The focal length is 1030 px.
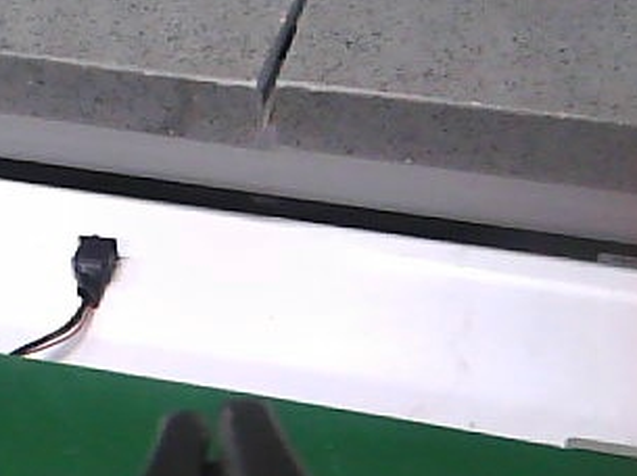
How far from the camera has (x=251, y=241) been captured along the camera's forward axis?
55.5 centimetres

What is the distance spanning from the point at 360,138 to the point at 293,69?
1.87 inches

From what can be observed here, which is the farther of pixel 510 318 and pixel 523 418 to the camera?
pixel 510 318

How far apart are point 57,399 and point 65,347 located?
0.375ft

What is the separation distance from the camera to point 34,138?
0.568 meters

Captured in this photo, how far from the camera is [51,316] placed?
0.510 m

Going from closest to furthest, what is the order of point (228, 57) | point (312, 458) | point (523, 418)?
point (312, 458) → point (523, 418) → point (228, 57)

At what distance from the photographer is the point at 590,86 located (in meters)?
0.500

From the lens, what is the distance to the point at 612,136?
0.485 m

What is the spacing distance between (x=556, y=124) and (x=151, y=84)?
0.195 meters

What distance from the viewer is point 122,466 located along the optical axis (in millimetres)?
365

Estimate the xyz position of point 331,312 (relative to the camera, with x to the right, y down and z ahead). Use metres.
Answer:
(0.006, 0.037, 0.519)

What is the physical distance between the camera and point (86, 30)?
1.742 ft

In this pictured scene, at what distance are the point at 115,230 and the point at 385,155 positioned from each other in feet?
0.507

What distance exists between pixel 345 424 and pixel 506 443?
0.056 meters

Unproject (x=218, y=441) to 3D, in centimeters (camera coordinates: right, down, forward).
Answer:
(-1.0, 2.1, 10.7)

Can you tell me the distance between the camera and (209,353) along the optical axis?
49.6 centimetres

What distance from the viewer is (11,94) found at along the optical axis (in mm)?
532

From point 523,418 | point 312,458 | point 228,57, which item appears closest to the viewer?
point 312,458

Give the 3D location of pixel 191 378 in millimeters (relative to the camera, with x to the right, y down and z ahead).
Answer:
(-60, 67, 485)

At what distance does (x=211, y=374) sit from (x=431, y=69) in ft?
0.596

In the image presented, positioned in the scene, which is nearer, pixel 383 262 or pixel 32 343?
pixel 32 343
